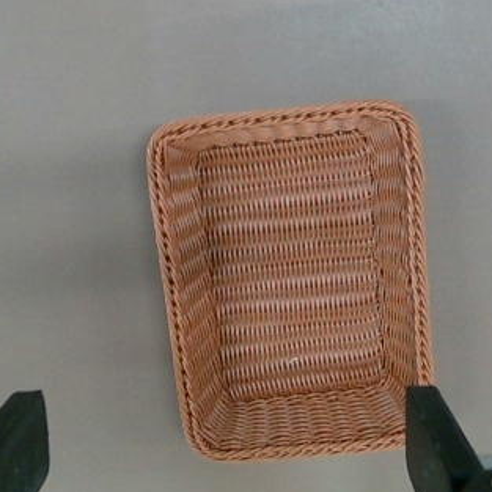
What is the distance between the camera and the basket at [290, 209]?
Roughly 607 mm.
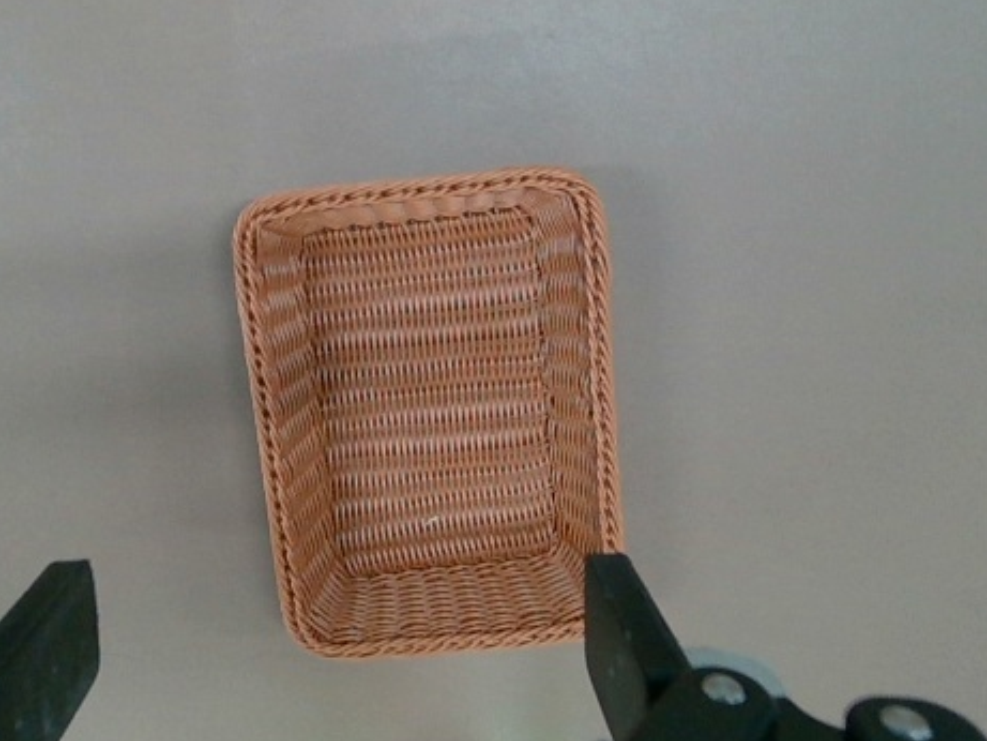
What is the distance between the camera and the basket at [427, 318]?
Roughly 608 mm.
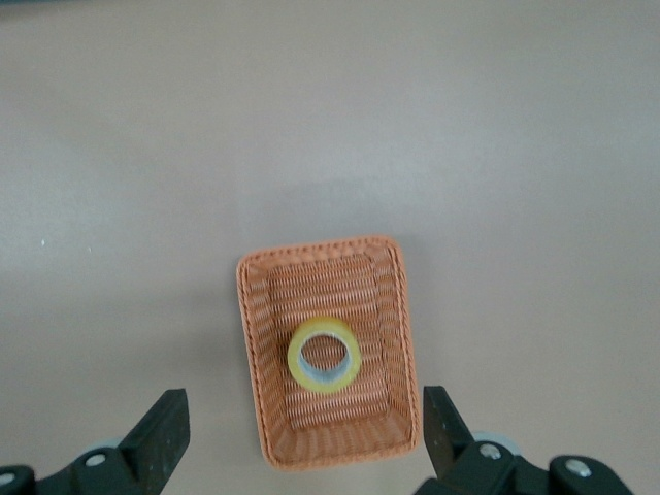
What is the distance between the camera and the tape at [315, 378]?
Roughly 621 mm.
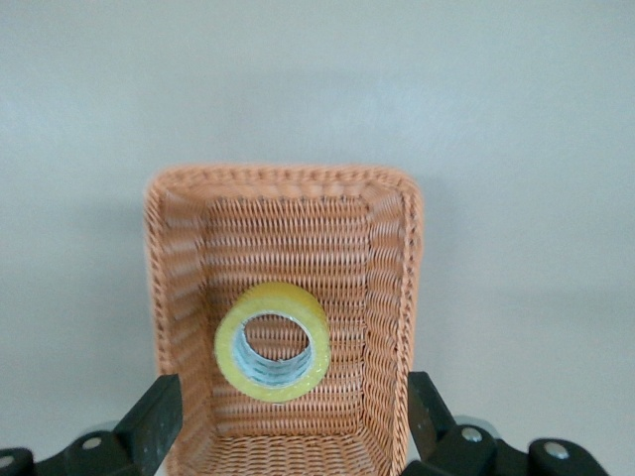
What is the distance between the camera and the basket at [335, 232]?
Roughly 389 mm.
